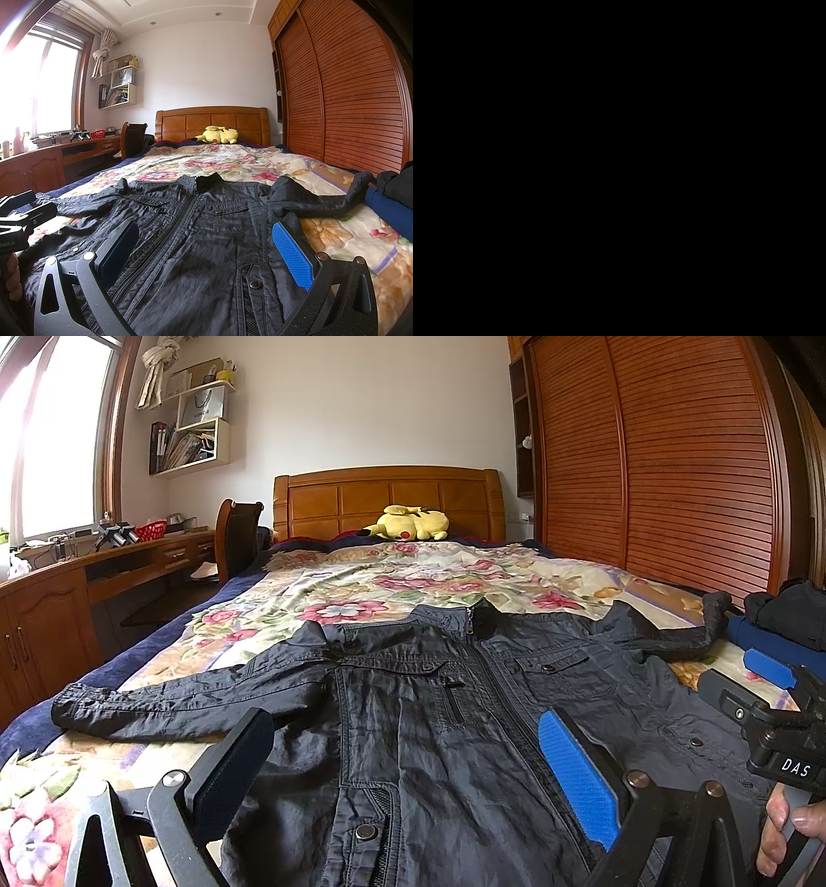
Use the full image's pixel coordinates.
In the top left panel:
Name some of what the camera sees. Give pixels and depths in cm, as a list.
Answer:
- headboard [211,122]: 180.3 cm

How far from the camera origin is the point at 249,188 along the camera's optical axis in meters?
0.47

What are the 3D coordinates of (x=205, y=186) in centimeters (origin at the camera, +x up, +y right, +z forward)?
(-3.1, -0.3, 51.7)

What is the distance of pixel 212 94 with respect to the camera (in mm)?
1799

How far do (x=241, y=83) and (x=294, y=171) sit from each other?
157.8 cm

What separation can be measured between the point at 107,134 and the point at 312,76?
7.621 ft

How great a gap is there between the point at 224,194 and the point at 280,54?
5.773 feet

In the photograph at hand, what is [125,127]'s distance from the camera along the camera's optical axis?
1172 millimetres

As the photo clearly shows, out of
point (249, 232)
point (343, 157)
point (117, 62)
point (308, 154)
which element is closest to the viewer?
point (249, 232)

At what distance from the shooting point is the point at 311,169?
0.61 metres

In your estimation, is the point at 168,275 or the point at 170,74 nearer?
the point at 168,275

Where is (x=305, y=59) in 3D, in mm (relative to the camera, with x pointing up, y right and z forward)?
(921, 778, 809)

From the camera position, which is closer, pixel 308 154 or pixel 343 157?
pixel 343 157

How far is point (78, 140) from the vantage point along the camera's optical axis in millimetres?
1189

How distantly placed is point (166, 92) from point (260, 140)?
1313mm

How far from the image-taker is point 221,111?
1.79 metres

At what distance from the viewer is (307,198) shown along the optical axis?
340mm

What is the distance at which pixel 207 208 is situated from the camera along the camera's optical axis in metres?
0.39
